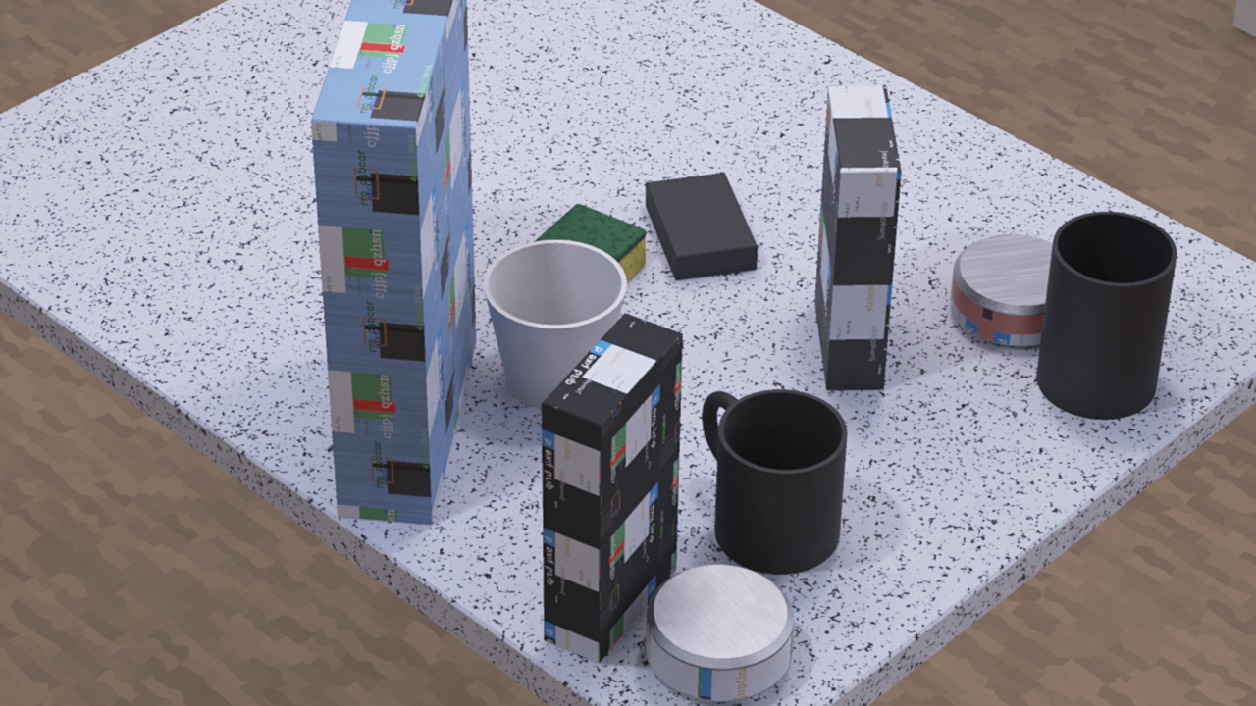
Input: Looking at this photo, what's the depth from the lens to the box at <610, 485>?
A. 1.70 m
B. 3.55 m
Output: A
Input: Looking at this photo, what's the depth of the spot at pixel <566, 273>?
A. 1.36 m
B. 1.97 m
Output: B
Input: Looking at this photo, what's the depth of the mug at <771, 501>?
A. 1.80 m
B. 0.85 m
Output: A
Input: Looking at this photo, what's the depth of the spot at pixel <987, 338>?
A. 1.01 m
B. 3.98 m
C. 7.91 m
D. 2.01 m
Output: D
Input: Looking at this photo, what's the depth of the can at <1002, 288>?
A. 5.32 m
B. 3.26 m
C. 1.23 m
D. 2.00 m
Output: D
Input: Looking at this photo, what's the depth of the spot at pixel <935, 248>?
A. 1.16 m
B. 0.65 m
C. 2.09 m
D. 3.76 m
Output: C
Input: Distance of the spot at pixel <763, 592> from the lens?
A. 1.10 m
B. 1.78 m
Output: B
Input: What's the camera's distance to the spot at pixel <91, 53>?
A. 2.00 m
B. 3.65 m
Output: B
